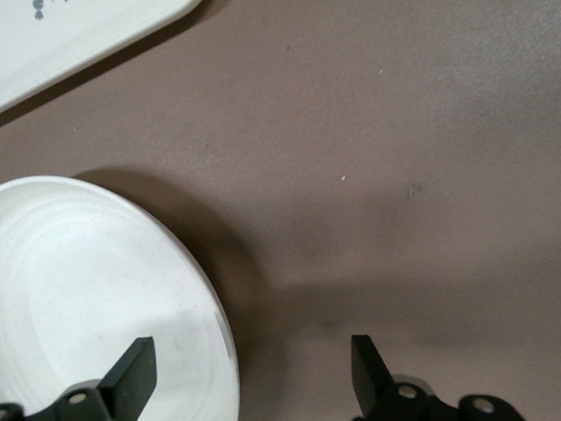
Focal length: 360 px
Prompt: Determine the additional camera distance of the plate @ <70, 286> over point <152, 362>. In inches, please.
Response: Something like 2.3 inches.

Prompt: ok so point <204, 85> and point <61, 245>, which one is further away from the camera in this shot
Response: Point <61, 245> is farther.

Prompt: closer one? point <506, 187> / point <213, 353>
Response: Point <506, 187>, I think.

